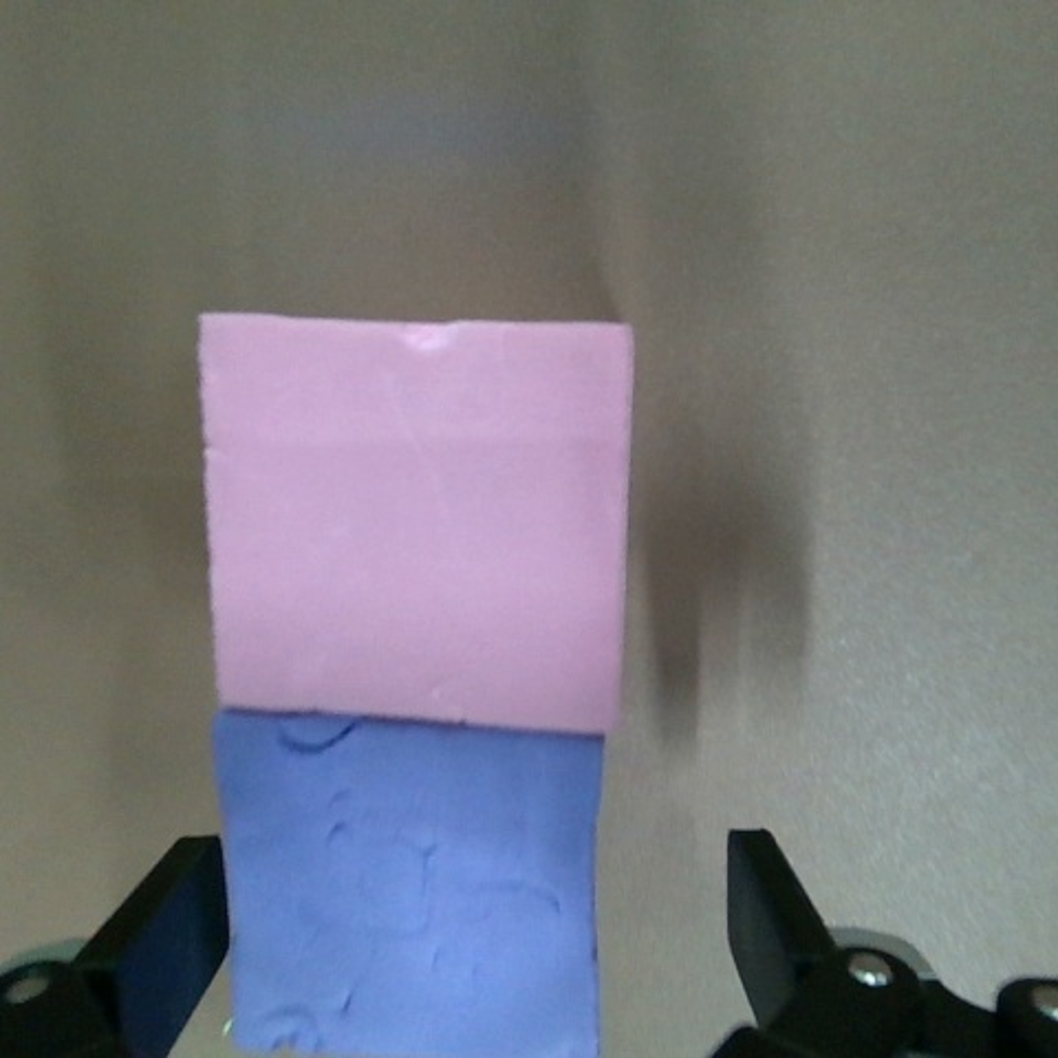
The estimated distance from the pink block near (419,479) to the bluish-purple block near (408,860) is 2.4 inches.
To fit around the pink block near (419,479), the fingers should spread 2.4 inches.
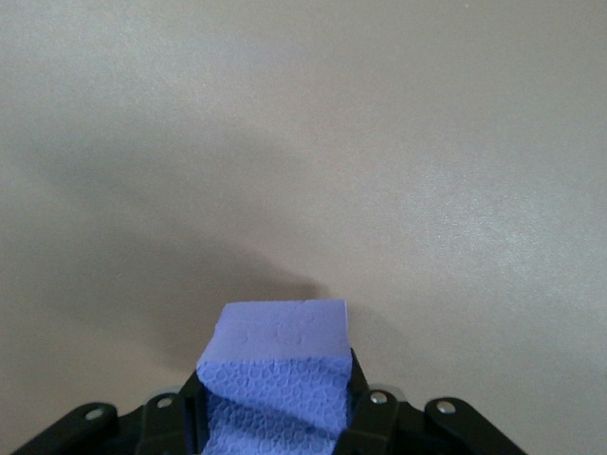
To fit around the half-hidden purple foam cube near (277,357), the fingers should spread 2.1 inches.
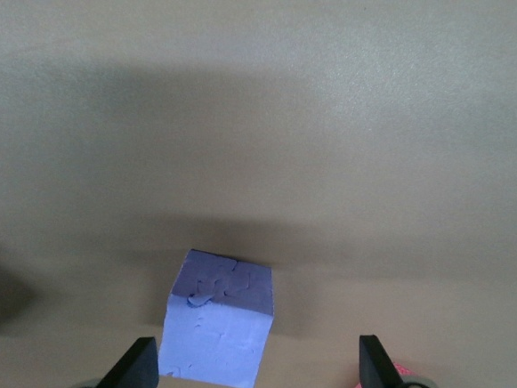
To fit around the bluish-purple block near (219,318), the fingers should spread 2.4 inches.
